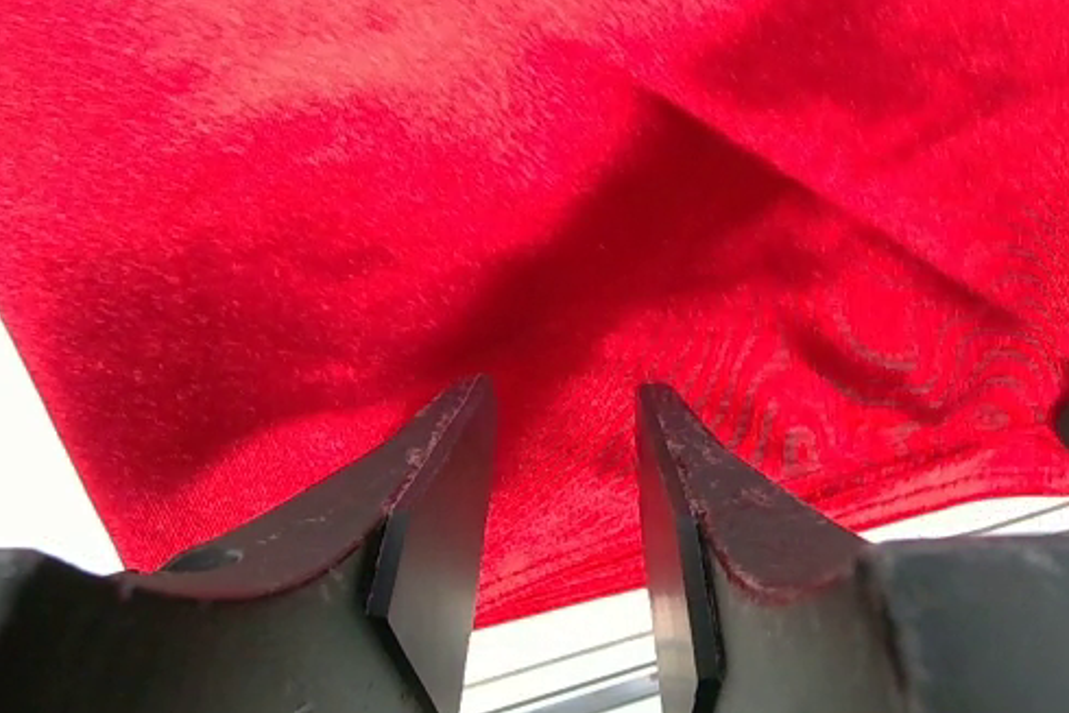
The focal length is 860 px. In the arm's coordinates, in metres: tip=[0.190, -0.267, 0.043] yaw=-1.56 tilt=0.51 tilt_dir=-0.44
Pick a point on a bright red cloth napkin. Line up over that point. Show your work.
Bright red cloth napkin: at (323, 94)
Spot straight below the gripper: (530, 319)
Error right in the image: about -0.035 m
Error up in the image: about 0.048 m
Image right, in the arm's axes = (cos(yaw), sin(yaw)) = (cos(-1.56), sin(-1.56)) = (0.011, -1.000)
Image up, in the arm's axes = (-sin(yaw), cos(yaw)) = (1.000, 0.011)
Move = error right * image right + error up * image up = -0.035 * (0.011, -1.000) + 0.048 * (1.000, 0.011) = (0.048, 0.036) m
New position = tip + move = (0.190, -0.267) + (0.048, 0.036) = (0.238, -0.231) m
Length of the move = sqrt(0.048^2 + 0.036^2) = 0.060 m
Already lined up (within 0.02 m)? 0.060 >= 0.02, so no
